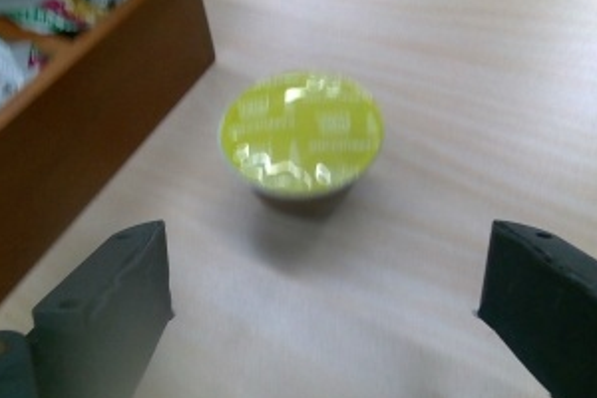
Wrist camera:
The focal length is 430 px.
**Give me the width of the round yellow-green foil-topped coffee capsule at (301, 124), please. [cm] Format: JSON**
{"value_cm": 5.2}

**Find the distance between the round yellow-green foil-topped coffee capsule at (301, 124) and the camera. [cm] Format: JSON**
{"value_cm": 14.0}

